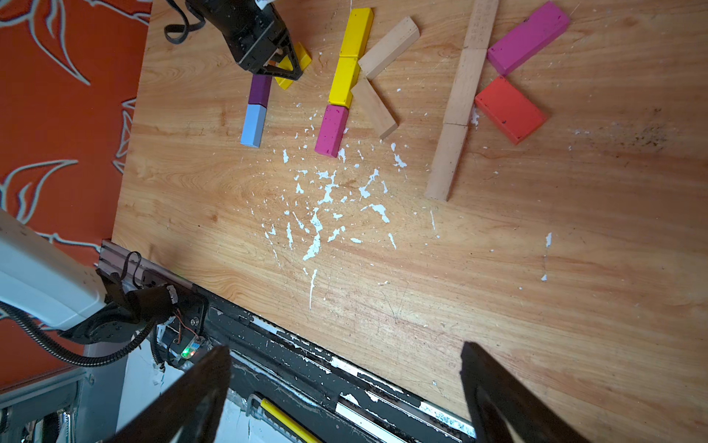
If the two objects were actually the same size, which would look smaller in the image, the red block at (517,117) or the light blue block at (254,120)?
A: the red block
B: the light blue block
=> B
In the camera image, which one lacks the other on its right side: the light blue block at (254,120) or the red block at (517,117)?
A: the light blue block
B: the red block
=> B
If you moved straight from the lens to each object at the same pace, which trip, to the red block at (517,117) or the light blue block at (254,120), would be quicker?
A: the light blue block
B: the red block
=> B
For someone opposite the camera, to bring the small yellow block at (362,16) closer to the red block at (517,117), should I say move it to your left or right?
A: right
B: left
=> B
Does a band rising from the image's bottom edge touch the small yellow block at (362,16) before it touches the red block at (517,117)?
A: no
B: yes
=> A
